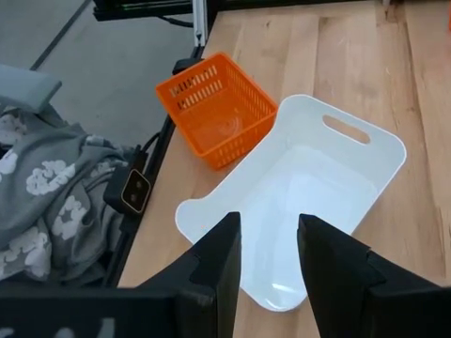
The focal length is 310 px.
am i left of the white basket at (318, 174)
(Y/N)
Y
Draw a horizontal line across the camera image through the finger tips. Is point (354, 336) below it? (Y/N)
Y
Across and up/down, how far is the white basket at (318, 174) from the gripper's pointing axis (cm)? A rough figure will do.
right: 8 / down: 8
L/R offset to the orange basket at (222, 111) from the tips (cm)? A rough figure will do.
left: 4
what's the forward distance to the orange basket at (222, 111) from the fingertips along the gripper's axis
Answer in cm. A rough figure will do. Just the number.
36
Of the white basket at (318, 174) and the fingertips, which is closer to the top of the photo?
the white basket at (318, 174)
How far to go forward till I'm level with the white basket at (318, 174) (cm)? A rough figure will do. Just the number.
25
